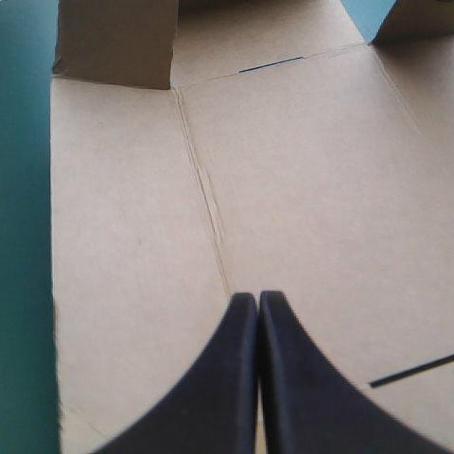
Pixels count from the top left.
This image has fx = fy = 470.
Prompt: How much higher or lower than the tool line is the teal-green cover at (x=7, y=407), as seen by the wrist camera? Use mm. Roughly is fine.
Response: 119mm down.

Prompt: Sideways distance, fingertips to the teal-green cover at (x=7, y=407)? Use mm. Roughly is fine.
Response: 133mm to the left.

Prompt: depth from camera for the teal-green cover at (x=7, y=407)
Use mm. Roughly is fine.
Response: 252mm.

